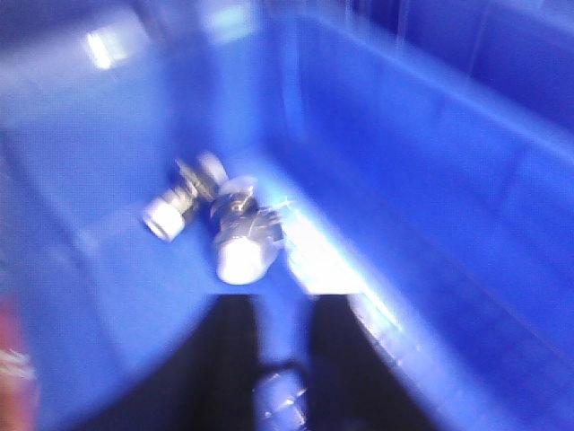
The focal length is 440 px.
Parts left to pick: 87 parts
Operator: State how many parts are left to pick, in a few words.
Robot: 87 parts
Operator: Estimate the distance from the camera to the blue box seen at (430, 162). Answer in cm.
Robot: 36.9 cm
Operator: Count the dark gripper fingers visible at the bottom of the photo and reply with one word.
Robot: Two
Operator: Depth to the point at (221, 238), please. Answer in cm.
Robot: 42.0 cm
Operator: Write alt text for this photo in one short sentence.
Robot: A dark gripper reaches into a blue plastic bin holding shiny metal parts.
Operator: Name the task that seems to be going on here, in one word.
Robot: Picking
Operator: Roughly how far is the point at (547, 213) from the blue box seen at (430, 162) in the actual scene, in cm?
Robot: 9.8 cm
